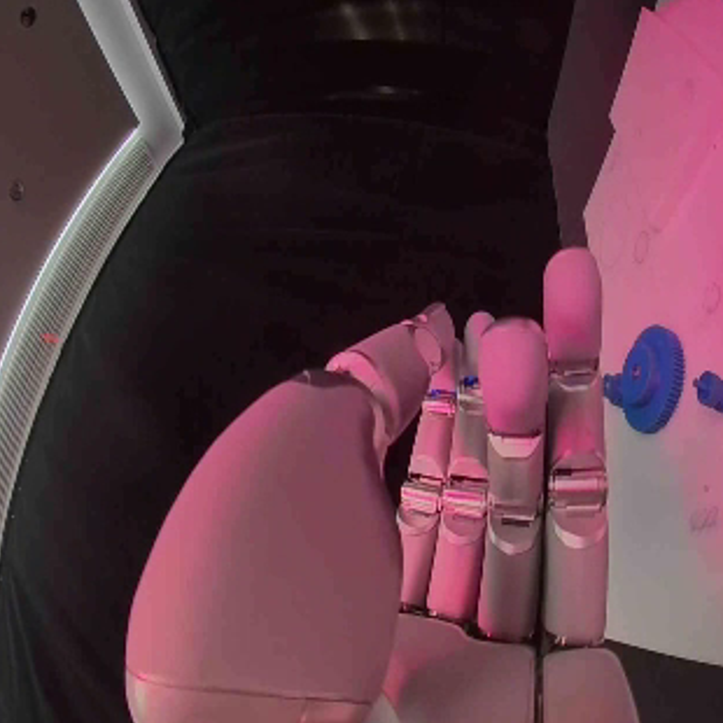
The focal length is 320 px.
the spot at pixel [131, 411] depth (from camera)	76.2 cm
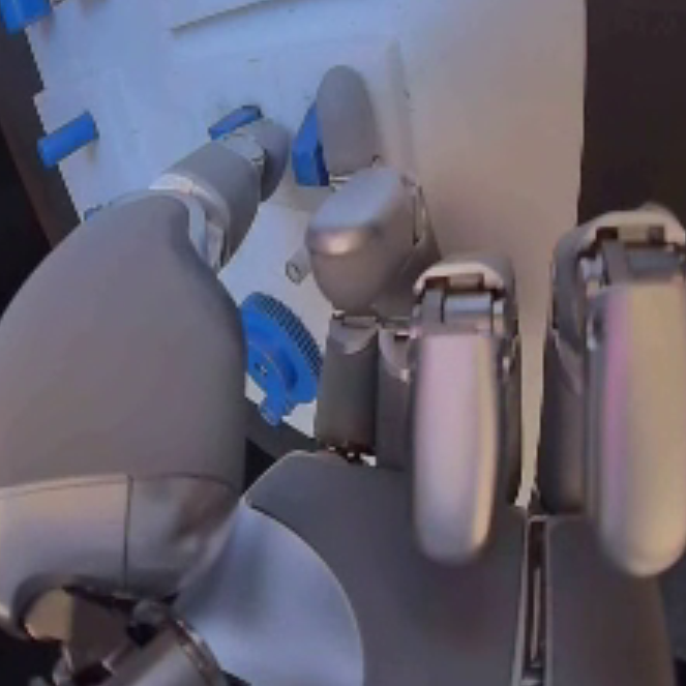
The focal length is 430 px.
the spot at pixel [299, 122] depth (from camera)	13.3 cm
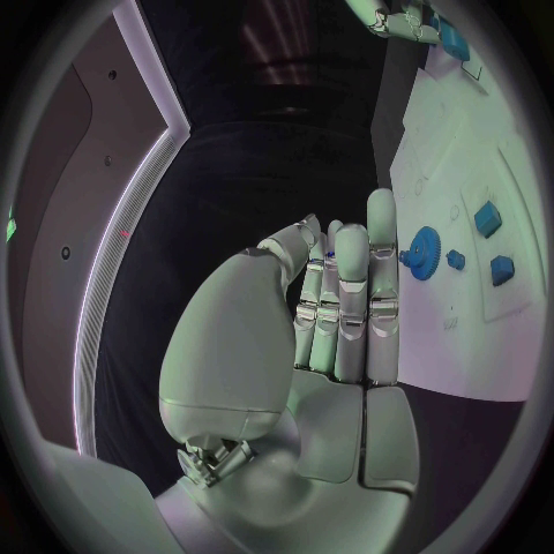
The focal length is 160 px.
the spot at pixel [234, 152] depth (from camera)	87.8 cm
